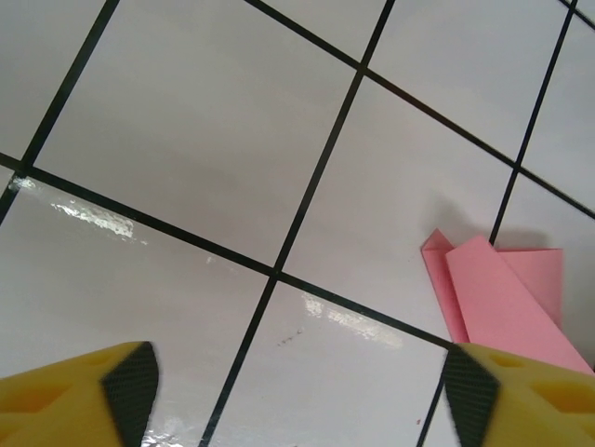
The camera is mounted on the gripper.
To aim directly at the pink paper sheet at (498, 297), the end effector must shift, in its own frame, down.
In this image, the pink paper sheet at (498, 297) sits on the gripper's right.
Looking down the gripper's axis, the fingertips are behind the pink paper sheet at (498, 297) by 6.9 cm.
